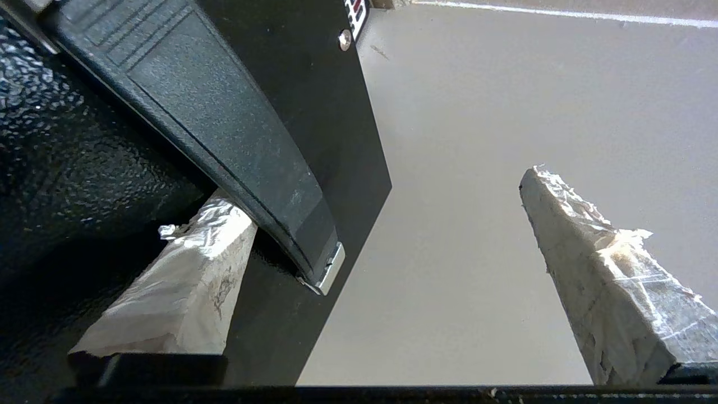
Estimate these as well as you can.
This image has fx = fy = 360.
### The point at column 487, row 138 — depth? (Unit: inches)
about 14 inches

### In three-dimensional space, how far apart are the point at column 551, row 23 and the point at column 358, row 372? (Unit: inches)
about 16 inches

### Could you estimate how far the point at column 188, row 192 is from the camera? (Unit: inches)
about 4 inches

### How distant is the point at column 188, row 192 from the point at column 545, row 68? (Unit: inches)
about 15 inches

### Please determine how far apart the point at column 635, row 27 and the point at column 314, row 372 are. (Unit: inches)
about 18 inches

### Check: the point at column 635, row 27 nearer than 10 inches to camera?
no

### please estimate depth for the point at column 314, row 372
(Unit: inches)
about 13 inches

### i need the depth for the point at column 551, row 23
(Unit: inches)
about 15 inches

